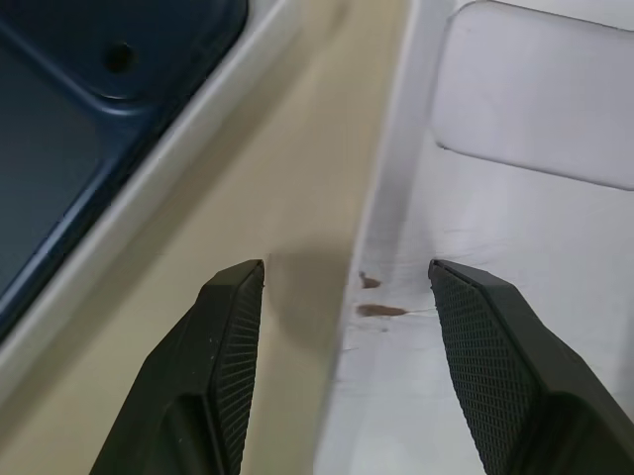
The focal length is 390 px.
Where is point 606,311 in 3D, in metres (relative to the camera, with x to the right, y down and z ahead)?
(0.078, 0.020, 0.103)

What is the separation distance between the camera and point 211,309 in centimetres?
7.3

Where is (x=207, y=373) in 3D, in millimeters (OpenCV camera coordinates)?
(-16, 21, 61)

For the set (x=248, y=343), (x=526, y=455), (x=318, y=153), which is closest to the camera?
(x=526, y=455)

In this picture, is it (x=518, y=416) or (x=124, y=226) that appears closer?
(x=518, y=416)

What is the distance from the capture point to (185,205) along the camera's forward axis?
103 millimetres

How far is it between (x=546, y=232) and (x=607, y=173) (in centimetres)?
2.2

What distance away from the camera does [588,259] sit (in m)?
0.10

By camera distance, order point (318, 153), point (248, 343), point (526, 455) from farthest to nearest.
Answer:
point (318, 153) → point (248, 343) → point (526, 455)

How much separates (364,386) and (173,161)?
75 mm

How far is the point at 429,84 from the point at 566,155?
41mm

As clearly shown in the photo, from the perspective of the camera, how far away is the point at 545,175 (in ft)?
0.34

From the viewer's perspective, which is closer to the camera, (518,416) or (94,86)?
(518,416)

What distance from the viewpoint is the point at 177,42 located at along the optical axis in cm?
8.6

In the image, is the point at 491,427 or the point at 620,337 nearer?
the point at 491,427

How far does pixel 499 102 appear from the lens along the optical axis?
103mm

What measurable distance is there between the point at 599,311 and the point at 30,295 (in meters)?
0.14

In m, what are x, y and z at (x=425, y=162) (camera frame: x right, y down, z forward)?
(0.030, -0.019, 0.102)

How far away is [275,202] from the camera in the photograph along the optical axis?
0.10 m

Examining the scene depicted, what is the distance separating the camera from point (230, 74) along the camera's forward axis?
9.7cm

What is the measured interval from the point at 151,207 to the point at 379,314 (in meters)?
0.07

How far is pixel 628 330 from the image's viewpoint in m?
0.10
